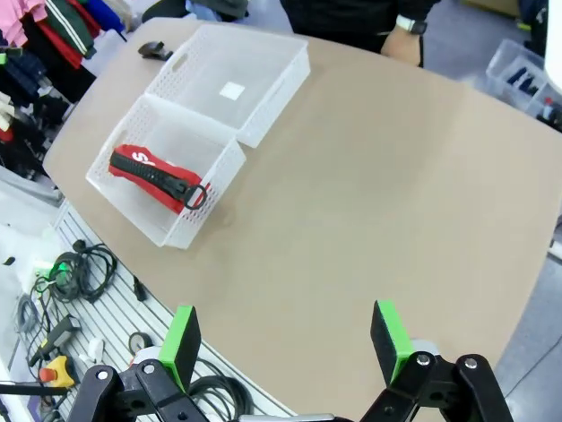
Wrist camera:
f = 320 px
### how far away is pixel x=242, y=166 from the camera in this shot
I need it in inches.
About 22.2 inches from the camera.

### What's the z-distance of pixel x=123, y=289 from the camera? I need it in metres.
Close to 0.730 metres.

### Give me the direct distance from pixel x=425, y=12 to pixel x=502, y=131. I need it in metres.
That's roughly 0.287 metres.

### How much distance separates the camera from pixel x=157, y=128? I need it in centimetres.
The depth is 67.1 centimetres.

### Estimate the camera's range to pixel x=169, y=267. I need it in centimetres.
Estimated at 54.3 centimetres.

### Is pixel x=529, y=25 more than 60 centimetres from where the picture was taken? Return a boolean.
True

